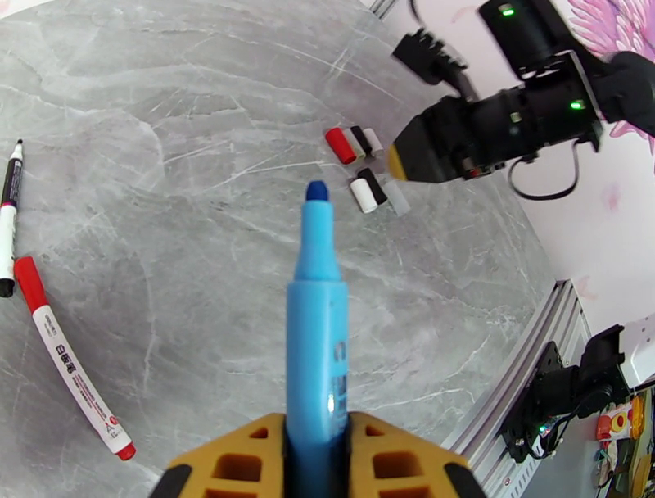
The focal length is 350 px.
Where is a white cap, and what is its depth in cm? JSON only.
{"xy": [360, 187], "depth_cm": 32.6}
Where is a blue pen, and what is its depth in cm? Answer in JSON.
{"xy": [317, 292], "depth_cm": 7.7}
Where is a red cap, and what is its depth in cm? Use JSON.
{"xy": [128, 452], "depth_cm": 15.3}
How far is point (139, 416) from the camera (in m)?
0.175
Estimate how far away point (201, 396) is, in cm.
20.0
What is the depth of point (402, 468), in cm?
7.1
